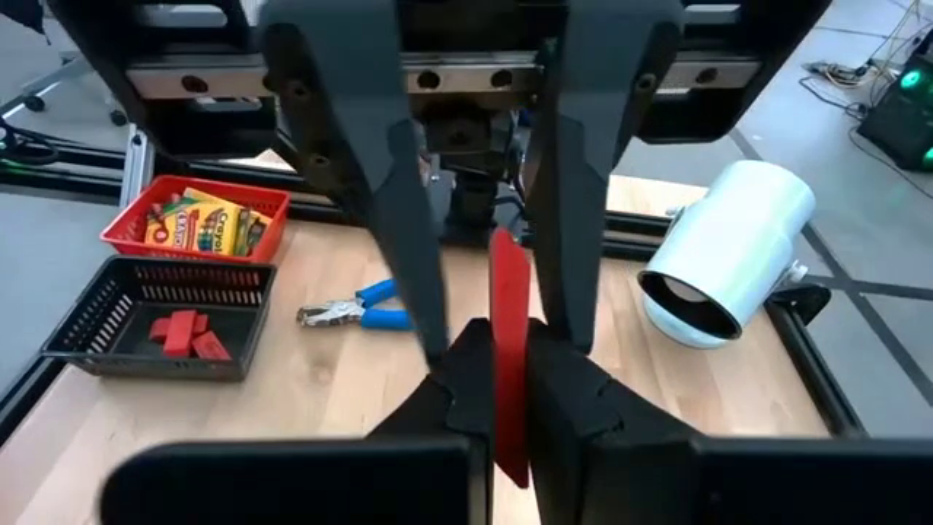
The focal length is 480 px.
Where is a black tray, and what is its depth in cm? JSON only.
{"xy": [143, 286], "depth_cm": 46.4}
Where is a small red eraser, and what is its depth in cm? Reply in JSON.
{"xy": [209, 340], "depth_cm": 44.6}
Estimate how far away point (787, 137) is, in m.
2.86
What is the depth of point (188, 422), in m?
0.40
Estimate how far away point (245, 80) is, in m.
0.13
